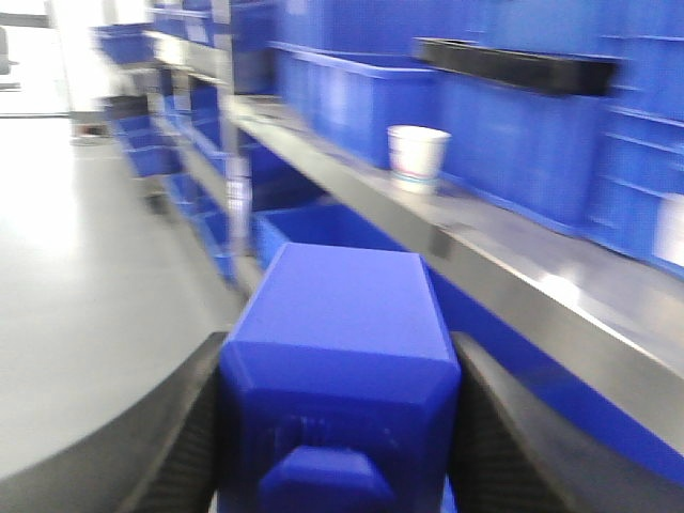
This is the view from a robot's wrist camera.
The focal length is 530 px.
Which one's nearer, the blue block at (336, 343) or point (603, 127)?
blue block at (336, 343)
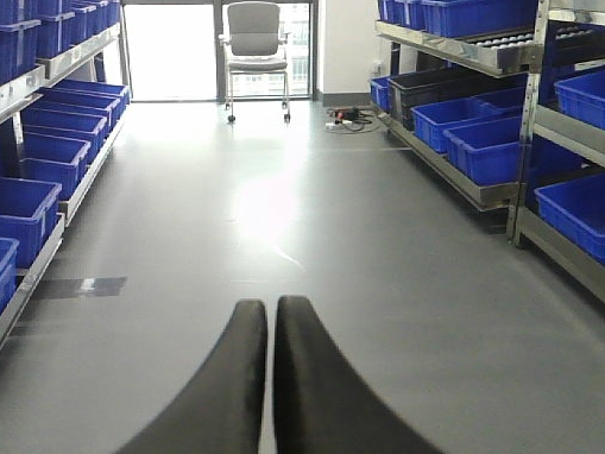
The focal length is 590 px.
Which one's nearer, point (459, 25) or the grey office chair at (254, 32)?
point (459, 25)
